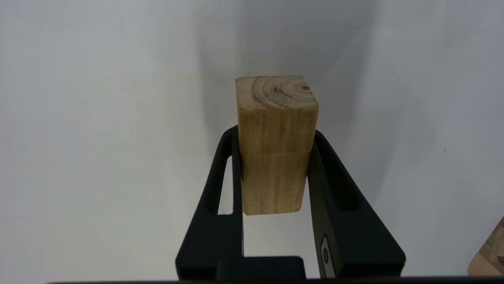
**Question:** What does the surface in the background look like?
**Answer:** It is a plain, pale grey or whitish surface with soft shadows on it.

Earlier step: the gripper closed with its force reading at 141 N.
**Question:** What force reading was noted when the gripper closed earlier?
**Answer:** The force reading noted when the gripper closed was 141 N.

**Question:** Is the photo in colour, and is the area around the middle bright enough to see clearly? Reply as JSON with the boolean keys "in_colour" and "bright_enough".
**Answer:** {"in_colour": true, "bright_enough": true}

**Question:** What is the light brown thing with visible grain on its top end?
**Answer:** A wooden block

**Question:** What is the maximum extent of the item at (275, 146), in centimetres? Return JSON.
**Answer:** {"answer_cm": 6.3}

